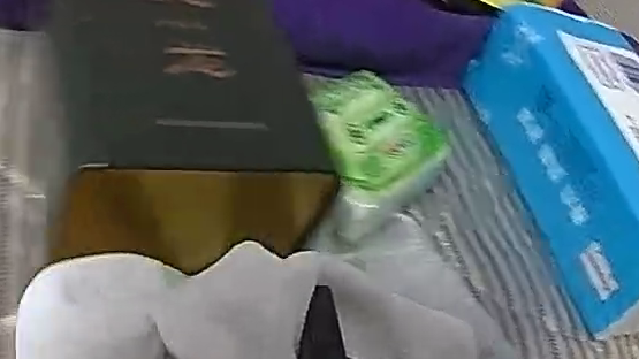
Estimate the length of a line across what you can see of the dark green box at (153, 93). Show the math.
Actual size: about 7.4 cm
Endpoints: (58, 94), (308, 92)
Size in the image = sqrt((308 - 58)^2 + (94 - 92)^2) = 250 px
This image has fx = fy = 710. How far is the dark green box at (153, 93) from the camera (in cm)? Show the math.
Depth = focal length * actual size / size in the image = 710 * 7.4 / 250 = 21.0 cm
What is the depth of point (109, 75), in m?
0.19
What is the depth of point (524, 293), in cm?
27.5
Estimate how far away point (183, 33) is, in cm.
21.3
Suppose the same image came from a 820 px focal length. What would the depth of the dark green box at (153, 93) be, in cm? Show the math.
Depth = focal length * actual size / size in the image = 820 * 7.4 / 250 = 24.3 cm
